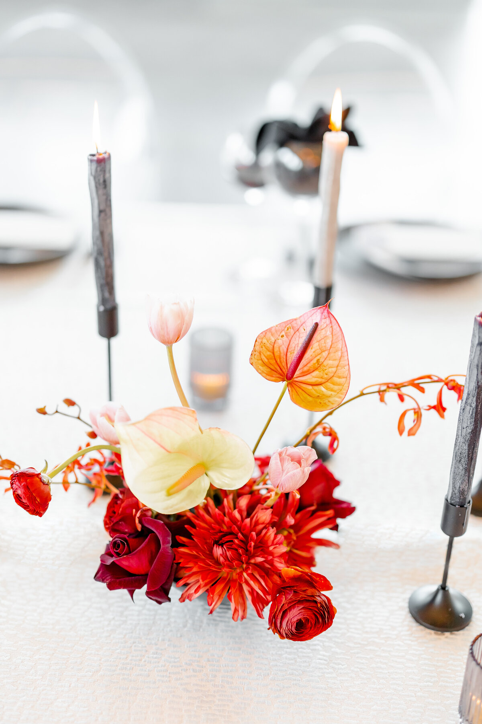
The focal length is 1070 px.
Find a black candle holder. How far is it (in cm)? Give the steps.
Position in the image: (443, 597)
Edge pixels: (437, 630), (457, 505)
Apparent size = √((457 - 437)² + (630 - 505)²) = 127 px
True size ≈ 12.1 cm
Distance from the camera = focal length × true size / apparent size = 1070 × 12.1 / 127 = 101.9 cm
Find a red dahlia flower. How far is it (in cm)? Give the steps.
Position in the image: (230, 555)
Edge pixels: (232, 496), (233, 619)
Apparent size = √((233 - 232)² + (619 - 496)²) = 123 px
True size ≈ 10.7 cm
Distance from the camera = focal length × true size / apparent size = 1070 × 10.7 / 123 = 93.1 cm
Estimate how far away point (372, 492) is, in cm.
120.1
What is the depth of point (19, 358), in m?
1.43
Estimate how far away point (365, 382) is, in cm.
141.4
